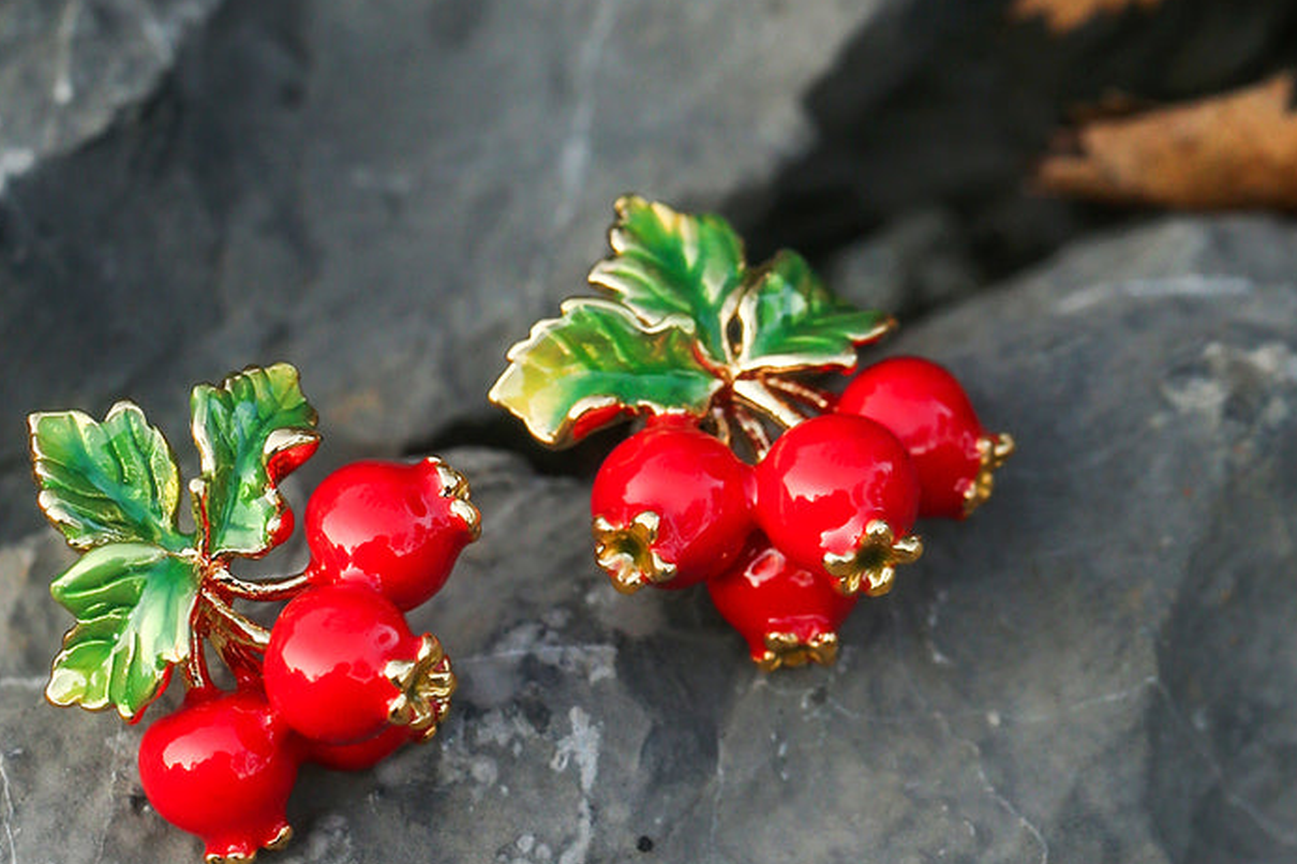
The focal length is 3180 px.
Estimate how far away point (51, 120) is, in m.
0.136
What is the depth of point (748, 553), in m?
0.119
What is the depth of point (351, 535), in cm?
11.6
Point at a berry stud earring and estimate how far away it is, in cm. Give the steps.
Position in the image: (746, 432)
Edges: (572, 298), (915, 557)
Size in pixels = sqrt((915 - 572)^2 + (557 - 298)^2) = 430 px
Real size: about 1.6 cm
Depth = focal length * real size / size in pixels = 3180 * 1.6 / 430 = 11.8 cm
